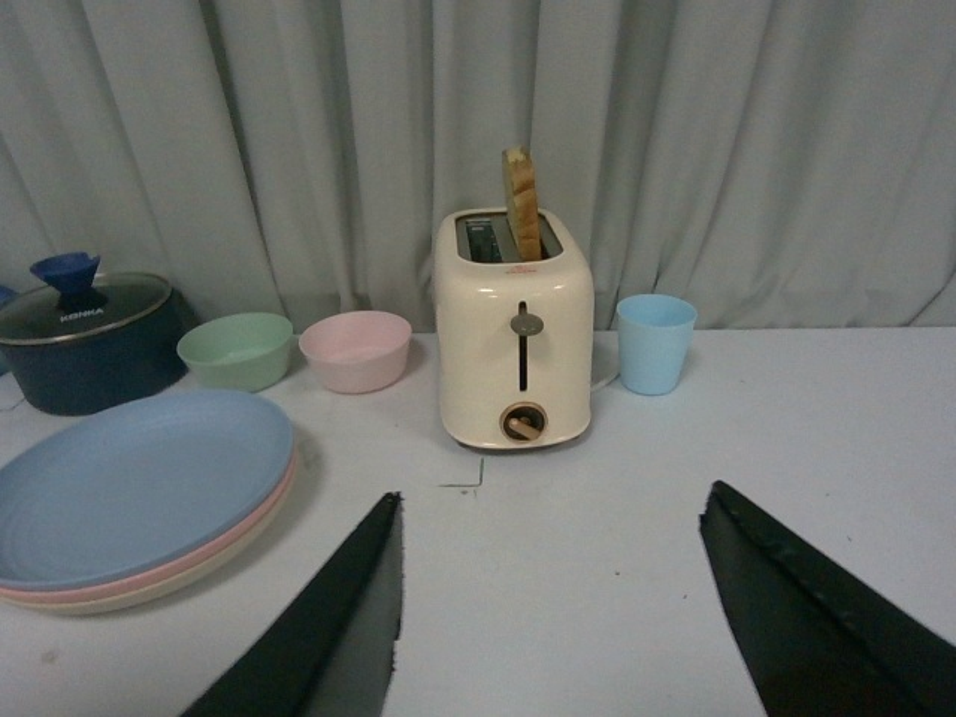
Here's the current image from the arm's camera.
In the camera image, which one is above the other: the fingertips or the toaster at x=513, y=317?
The toaster at x=513, y=317.
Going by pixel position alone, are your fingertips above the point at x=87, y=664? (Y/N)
Y.
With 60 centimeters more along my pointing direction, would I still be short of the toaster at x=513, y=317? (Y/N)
N.
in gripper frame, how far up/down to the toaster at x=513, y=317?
12.5 centimeters down.
